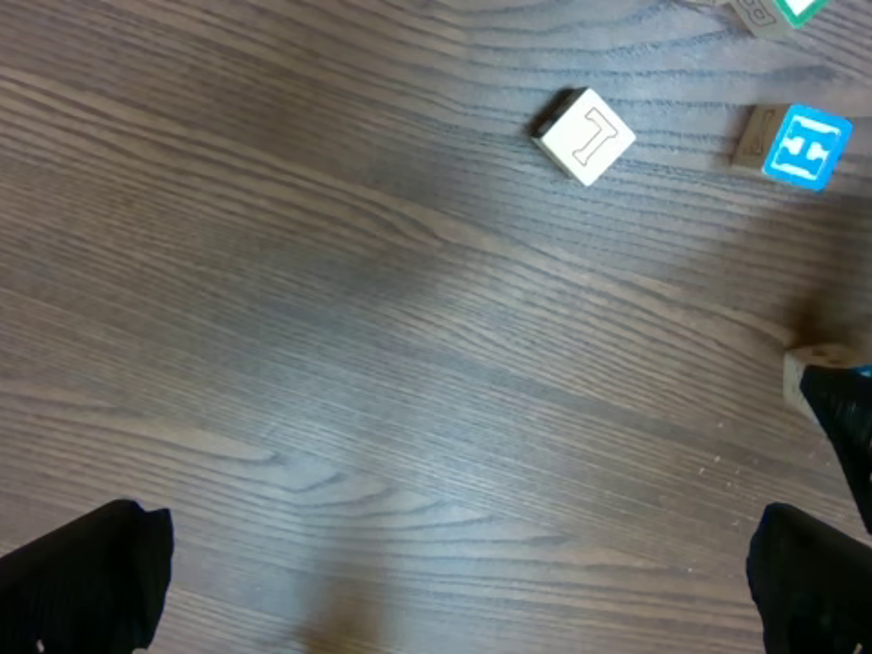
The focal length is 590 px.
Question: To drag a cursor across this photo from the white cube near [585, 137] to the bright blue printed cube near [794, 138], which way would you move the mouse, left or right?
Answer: right

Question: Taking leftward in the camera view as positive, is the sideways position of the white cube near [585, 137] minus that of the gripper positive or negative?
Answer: negative

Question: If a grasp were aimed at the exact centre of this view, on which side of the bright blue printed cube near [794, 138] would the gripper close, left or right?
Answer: left

